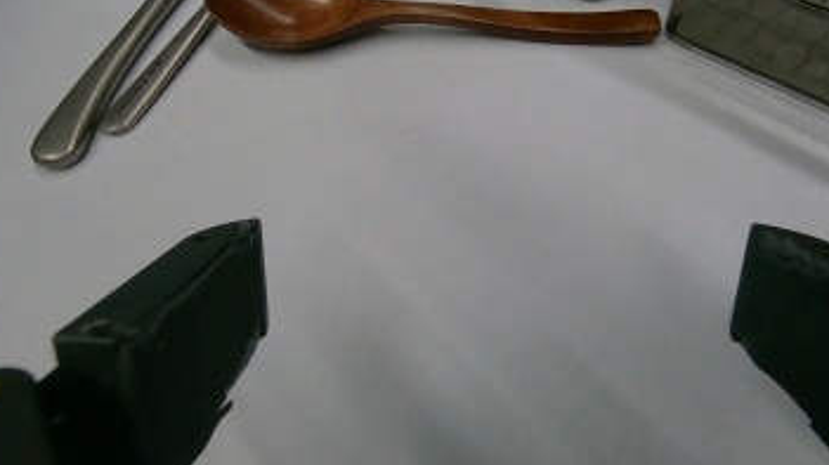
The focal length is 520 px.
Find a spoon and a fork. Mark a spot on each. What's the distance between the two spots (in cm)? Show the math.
Spoon: pixel (284, 15), depth ≈ 20.6 cm
Fork: pixel (173, 57), depth ≈ 21.3 cm
Difference across the image ≈ 5.1 cm
Depth difference = 21.3 - 20.6 = 0.7 cm
Distance = √(difference across the image² + depth difference²) = √(5.1² + 0.7²) = 5.1 cm
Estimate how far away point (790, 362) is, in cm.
7.8
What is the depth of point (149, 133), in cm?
19.1
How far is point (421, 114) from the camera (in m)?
0.185
